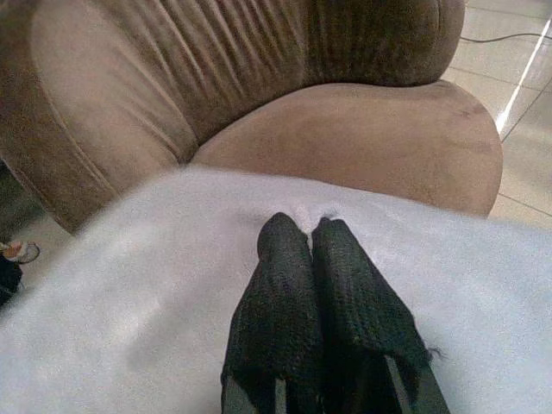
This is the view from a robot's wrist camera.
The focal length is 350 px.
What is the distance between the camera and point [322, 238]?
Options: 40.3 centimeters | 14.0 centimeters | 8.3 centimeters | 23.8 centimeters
8.3 centimeters

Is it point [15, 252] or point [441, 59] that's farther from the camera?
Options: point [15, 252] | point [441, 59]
point [15, 252]

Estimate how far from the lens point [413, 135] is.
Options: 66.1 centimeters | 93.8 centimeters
66.1 centimeters

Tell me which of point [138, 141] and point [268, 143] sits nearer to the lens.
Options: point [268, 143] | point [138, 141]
point [138, 141]

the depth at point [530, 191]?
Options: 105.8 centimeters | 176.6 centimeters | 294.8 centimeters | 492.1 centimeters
105.8 centimeters

